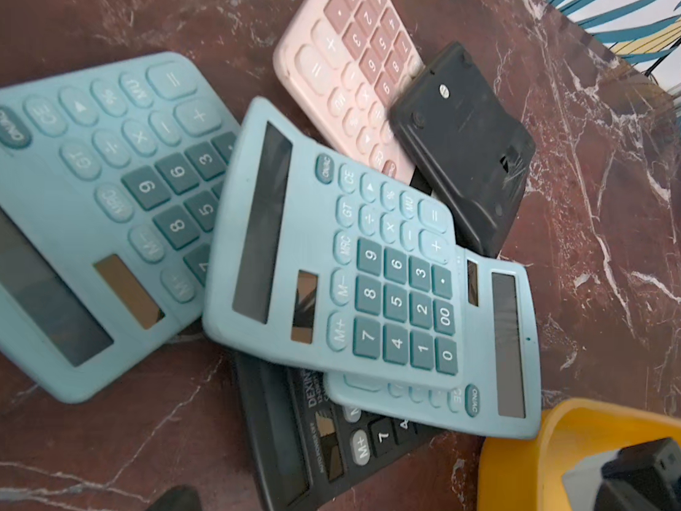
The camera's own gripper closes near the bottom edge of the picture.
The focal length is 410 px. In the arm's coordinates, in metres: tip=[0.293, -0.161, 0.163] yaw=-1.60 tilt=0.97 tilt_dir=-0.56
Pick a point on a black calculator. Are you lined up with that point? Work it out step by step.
Black calculator: pixel (293, 455)
Going straight down, the gripper lands at: (248, 461)
Gap right in the picture ~ 0.024 m
Gap up in the picture ~ 0.001 m
Picture right, in the arm's axes = (cos(yaw), sin(yaw)) = (cos(-1.60), sin(-1.60)) = (-0.029, -1.000)
Picture up, in the arm's axes = (-sin(yaw), cos(yaw)) = (1.000, -0.029)
Move = gap right * picture right + gap up * picture up = 0.024 * (-0.029, -1.000) + 0.001 * (1.000, -0.029) = (0.000, -0.024) m
New position = tip + move = (0.293, -0.161) + (0.000, -0.024) = (0.293, -0.185) m
Distance to move = sqrt(0.000**2 + (-0.024)**2) = 0.024 m
Lined up (within 0.02 m)? 0.024 >= 0.02, so no
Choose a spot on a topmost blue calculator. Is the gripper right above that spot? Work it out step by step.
Topmost blue calculator: pixel (350, 264)
Going straight down, the gripper lands at: (248, 461)
Gap right in the picture ~ 0.038 m
Gap up in the picture ~ 0.088 m
Picture right, in the arm's axes = (cos(yaw), sin(yaw)) = (cos(-1.60), sin(-1.60)) = (-0.029, -1.000)
Picture up, in the arm's axes = (-sin(yaw), cos(yaw)) = (1.000, -0.029)
Move = gap right * picture right + gap up * picture up = 0.038 * (-0.029, -1.000) + 0.088 * (1.000, -0.029) = (0.087, -0.041) m
New position = tip + move = (0.293, -0.161) + (0.087, -0.041) = (0.380, -0.202) m
Distance to move = sqrt(0.087**2 + (-0.041)**2) = 0.096 m
Lined up (within 0.02 m)? 0.096 >= 0.02, so no
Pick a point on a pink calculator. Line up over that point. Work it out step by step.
Pink calculator: pixel (350, 46)
Going straight down, the gripper lands at: (248, 461)
Gap right in the picture ~ 0.031 m
Gap up in the picture ~ 0.215 m
Picture right, in the arm's axes = (cos(yaw), sin(yaw)) = (cos(-1.60), sin(-1.60)) = (-0.029, -1.000)
Picture up, in the arm's axes = (-sin(yaw), cos(yaw)) = (1.000, -0.029)
Move = gap right * picture right + gap up * picture up = 0.031 * (-0.029, -1.000) + 0.215 * (1.000, -0.029) = (0.214, -0.037) m
New position = tip + move = (0.293, -0.161) + (0.214, -0.037) = (0.507, -0.198) m
Distance to move = sqrt(0.214**2 + (-0.037)**2) = 0.217 m
Lined up before the move (within 0.02 m)? 0.217 >= 0.02, so no
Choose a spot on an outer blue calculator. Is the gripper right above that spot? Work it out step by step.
Outer blue calculator: pixel (31, 206)
Going straight down, the gripper lands at: (248, 461)
Gap right in the picture ~ -0.093 m
Gap up in the picture ~ 0.093 m
Picture right, in the arm's axes = (cos(yaw), sin(yaw)) = (cos(-1.60), sin(-1.60)) = (-0.029, -1.000)
Picture up, in the arm's axes = (-sin(yaw), cos(yaw)) = (1.000, -0.029)
Move = gap right * picture right + gap up * picture up = -0.093 * (-0.029, -1.000) + 0.093 * (1.000, -0.029) = (0.096, 0.090) m
New position = tip + move = (0.293, -0.161) + (0.096, 0.090) = (0.389, -0.071) m
Distance to move = sqrt(0.096**2 + 0.090**2) = 0.132 m
Lined up (within 0.02 m)? 0.132 >= 0.02, so no
